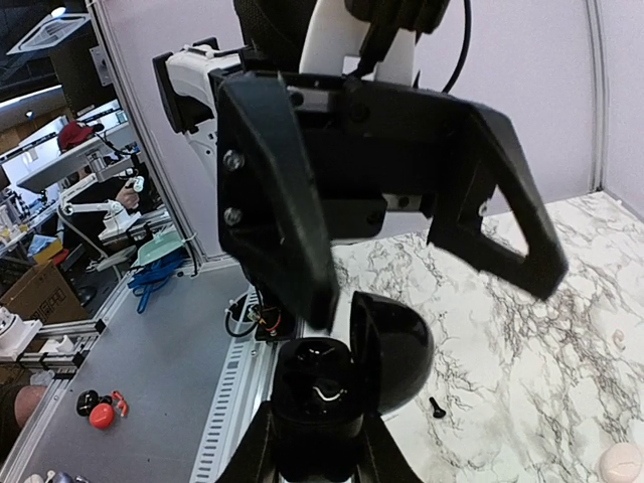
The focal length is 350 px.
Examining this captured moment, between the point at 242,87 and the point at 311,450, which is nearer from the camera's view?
the point at 311,450

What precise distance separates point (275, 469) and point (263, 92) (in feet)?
0.337

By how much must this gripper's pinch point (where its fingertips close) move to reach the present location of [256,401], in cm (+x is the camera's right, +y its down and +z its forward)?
(-8.1, 17.5, 35.0)

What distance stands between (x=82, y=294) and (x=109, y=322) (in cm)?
255.8

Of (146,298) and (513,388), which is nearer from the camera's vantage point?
(513,388)

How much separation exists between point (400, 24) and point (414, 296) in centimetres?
47.2

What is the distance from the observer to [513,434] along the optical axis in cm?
29.5

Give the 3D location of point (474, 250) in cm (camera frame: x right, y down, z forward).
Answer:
(6.4, 0.4, 12.7)

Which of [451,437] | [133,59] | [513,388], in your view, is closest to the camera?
[451,437]

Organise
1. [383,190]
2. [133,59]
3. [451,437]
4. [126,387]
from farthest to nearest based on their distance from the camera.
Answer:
1. [133,59]
2. [126,387]
3. [451,437]
4. [383,190]

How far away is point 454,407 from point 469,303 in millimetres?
182

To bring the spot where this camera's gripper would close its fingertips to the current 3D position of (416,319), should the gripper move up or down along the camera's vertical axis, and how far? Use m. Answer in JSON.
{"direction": "up", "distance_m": 0.030}

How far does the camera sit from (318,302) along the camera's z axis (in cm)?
8.0

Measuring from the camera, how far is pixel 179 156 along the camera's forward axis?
716mm

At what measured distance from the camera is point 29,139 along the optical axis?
9.534ft

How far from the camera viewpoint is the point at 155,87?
2.089 feet

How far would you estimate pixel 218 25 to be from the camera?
571 millimetres

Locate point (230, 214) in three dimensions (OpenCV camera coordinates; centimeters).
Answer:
(-3.1, -0.9, 12.8)

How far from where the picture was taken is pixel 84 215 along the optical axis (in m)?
1.280

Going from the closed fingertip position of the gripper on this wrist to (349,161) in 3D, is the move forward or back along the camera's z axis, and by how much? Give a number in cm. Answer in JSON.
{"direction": "forward", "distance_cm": 4.7}

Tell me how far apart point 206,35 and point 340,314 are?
22.90 inches

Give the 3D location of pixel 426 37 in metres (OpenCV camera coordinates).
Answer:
(0.215, -0.383, 0.560)

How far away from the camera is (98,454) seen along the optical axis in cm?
39.7

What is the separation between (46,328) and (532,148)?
1302 mm

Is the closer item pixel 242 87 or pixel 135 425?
pixel 242 87

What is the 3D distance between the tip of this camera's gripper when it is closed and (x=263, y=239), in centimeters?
6.2

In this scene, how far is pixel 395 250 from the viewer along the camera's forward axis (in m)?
0.665
